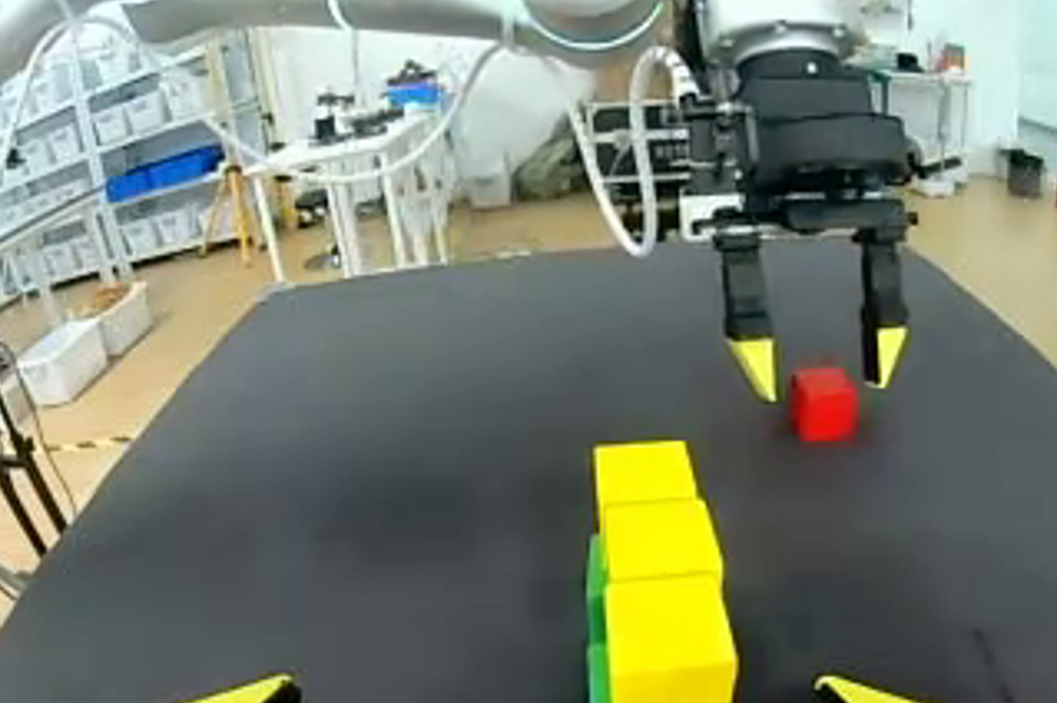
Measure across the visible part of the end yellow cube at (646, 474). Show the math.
Physical span ≈ 3.1 cm
Edges: (597, 484), (691, 466)
Span in the image = √((691 - 597)² + (484 - 466)²) = 96 px
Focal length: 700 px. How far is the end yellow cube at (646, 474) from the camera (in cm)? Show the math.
Depth = focal length · physical span / span in the image = 700 · 3.1 / 96 = 22.6 cm
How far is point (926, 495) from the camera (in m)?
0.328
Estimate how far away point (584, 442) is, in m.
0.399
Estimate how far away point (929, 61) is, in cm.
370.3
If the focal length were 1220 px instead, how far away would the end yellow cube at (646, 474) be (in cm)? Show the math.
Depth = focal length · physical span / span in the image = 1220 · 3.1 / 96 = 39.4 cm
